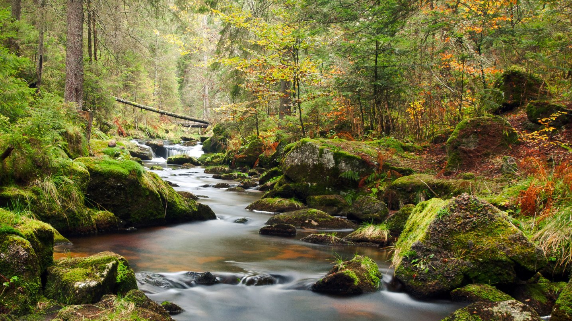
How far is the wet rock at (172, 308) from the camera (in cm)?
541.0
